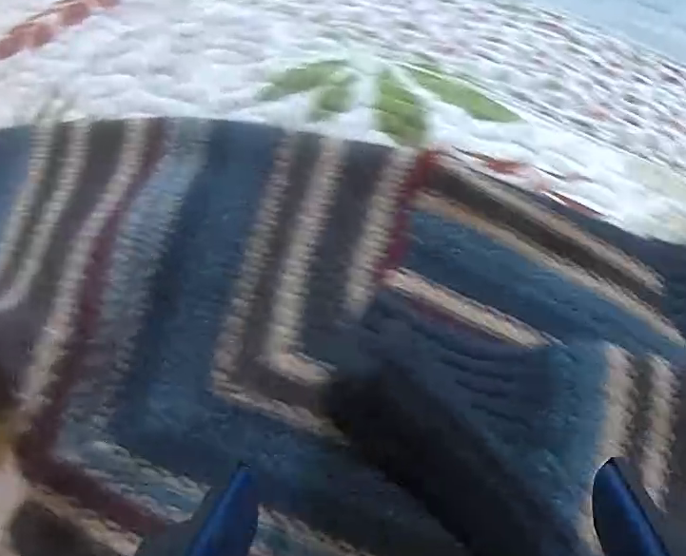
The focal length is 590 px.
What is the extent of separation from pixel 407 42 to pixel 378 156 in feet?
0.41

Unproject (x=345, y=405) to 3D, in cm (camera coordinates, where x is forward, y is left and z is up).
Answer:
(18.3, -0.1, -4.0)

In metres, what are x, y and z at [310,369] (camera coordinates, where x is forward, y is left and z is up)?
(0.196, 0.011, -0.031)

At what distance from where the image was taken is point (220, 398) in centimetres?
18.9

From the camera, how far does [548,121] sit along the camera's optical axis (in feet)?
1.01

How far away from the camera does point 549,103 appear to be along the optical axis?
320 millimetres

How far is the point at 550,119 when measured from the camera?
31.0 cm

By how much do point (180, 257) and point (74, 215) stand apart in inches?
2.08

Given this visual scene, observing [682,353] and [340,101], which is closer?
[682,353]

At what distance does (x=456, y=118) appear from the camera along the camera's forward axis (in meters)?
0.30

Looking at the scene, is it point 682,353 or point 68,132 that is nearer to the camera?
point 682,353

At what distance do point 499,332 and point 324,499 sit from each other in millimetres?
89

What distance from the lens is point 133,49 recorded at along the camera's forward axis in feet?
1.00

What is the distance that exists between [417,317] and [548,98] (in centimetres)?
19.2

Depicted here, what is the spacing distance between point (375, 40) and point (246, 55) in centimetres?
7.9

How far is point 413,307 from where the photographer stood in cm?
21.2

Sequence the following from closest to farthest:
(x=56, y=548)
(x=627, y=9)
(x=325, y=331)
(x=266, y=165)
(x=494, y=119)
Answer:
(x=56, y=548) → (x=325, y=331) → (x=266, y=165) → (x=494, y=119) → (x=627, y=9)

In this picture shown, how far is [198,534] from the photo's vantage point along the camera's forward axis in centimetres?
9.2

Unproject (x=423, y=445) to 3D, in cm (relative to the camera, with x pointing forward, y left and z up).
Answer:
(16.9, -2.4, -5.0)

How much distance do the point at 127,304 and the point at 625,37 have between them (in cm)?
39.6

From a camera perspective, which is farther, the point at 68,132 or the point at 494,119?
the point at 494,119

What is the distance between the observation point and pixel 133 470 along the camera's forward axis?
0.557ft

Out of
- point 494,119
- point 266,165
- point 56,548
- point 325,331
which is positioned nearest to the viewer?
point 56,548
